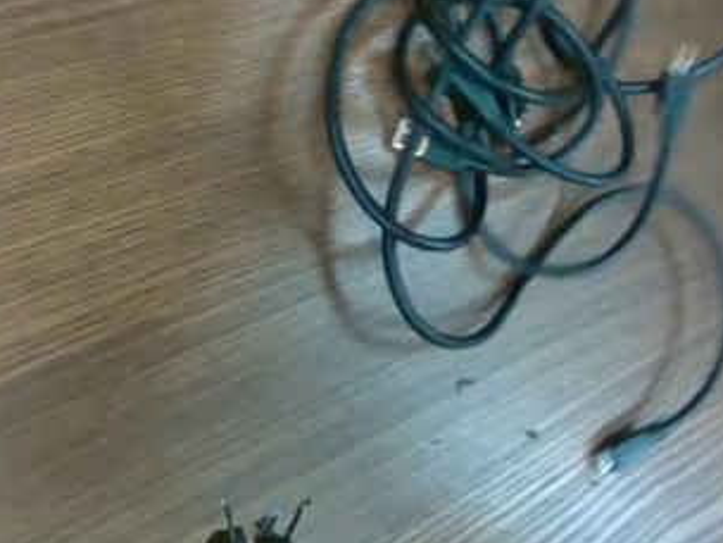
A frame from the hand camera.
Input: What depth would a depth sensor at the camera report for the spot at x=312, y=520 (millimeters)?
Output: 301 mm
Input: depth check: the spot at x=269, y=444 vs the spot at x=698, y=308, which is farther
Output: the spot at x=698, y=308
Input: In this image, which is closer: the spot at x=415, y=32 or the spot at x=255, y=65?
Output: the spot at x=255, y=65
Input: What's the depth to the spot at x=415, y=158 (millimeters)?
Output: 328 mm
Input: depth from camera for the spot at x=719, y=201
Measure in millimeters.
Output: 462 mm
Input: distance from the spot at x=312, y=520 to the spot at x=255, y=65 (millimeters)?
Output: 175 mm
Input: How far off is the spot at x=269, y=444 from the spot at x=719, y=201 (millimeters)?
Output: 309 mm
